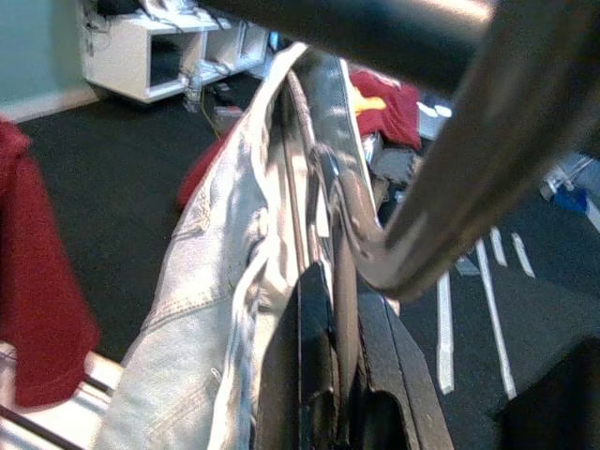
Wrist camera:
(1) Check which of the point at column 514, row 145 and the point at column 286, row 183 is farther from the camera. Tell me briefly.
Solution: Looks like the point at column 286, row 183.
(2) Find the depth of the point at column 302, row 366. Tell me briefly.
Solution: Roughly 2.6 in from the viewpoint.
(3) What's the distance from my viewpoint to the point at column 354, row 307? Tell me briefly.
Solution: That's 3.0 in.
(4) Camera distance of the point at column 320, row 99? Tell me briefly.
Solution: The camera is 4.9 in from the point at column 320, row 99.
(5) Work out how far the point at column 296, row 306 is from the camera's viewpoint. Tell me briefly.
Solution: Maybe 3.2 in.
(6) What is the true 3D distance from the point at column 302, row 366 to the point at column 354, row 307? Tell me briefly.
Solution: About 0.7 in apart.
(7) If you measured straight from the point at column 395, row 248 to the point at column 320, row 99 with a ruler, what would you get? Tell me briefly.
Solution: Best guess: 3.0 in.
